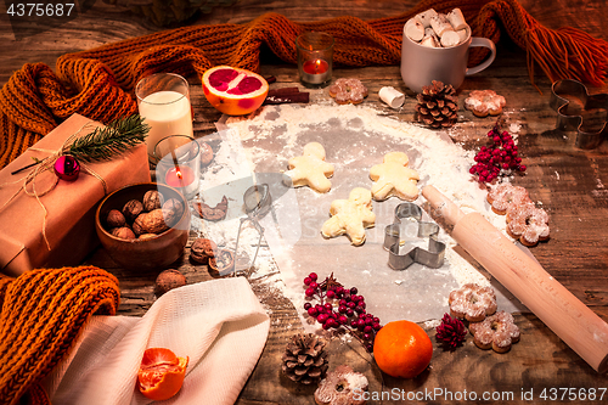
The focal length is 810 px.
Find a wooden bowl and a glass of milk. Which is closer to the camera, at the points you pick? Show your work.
Wooden bowl: pixel (150, 246), depth ≈ 92.2 cm
Glass of milk: pixel (164, 107), depth ≈ 105.5 cm
Depths: 92.2 < 105.5
Closer: wooden bowl
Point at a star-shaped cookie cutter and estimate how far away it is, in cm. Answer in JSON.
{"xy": [403, 234], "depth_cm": 101.8}
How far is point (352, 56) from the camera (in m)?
1.243
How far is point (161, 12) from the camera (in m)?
1.358
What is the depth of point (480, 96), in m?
1.177
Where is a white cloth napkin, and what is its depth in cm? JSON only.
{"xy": [176, 328], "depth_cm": 90.5}
